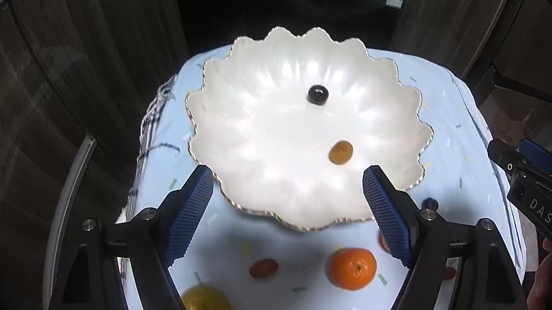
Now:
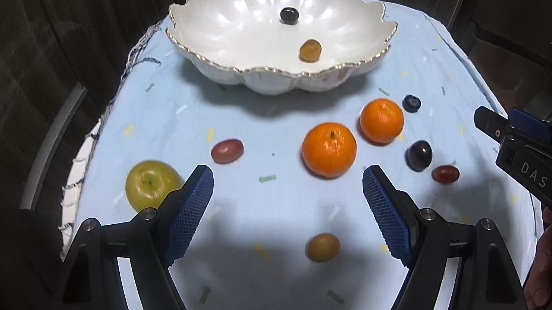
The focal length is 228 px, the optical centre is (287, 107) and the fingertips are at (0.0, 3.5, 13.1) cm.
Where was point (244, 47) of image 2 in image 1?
[271, 138]
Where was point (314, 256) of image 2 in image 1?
out of view
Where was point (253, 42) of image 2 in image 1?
[279, 132]
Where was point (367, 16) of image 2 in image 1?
[401, 103]
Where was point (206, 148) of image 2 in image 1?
[243, 262]
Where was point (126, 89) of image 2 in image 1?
[146, 184]
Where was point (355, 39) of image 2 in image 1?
[386, 130]
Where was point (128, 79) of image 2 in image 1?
[147, 170]
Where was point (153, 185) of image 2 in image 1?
out of view
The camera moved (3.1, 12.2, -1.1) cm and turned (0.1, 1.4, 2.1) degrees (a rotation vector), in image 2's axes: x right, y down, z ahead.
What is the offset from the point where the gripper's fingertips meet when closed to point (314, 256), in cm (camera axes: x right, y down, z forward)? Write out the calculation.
Same point in image 1: out of view, so can't triangulate
Depth by eye: about 13.3 cm
Right of the camera: about 1.9 cm
Down from the camera: about 10.3 cm
From the fingertips = (right, down, depth) - fingertips = (1.9, 10.3, 13.3) - (0.0, 3.5, 13.1) = (1.9, 6.8, 0.2) cm
Between the fingers? no
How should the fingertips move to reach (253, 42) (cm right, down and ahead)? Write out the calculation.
Same point in image 1: (279, 132)
Lens distortion: small
Corrected for the turn = (279, 132) rotated by (-0.1, -1.4, -2.1) degrees = (274, 133)
Shift in y = 133 - 42 = 91 px
Pixels from centre = 133 - 107 = 26 px
Depth = (focal length * move down - pixels from centre * move ahead) / shift = (228 * 12.2 - 26 * (-1.1)) / 91 = (2781.6 - (-28.6)) / 91 = 2810.2 / 91 = 30.9 cm
Right of the camera: about -4.8 cm
Down from the camera: about -9.2 cm
From the fingertips = (right, down, depth) - fingertips = (-4.8, -9.2, 30.9) - (0.0, 3.5, 13.1) = (-4.8, -12.7, 17.8) cm
Between the fingers? no
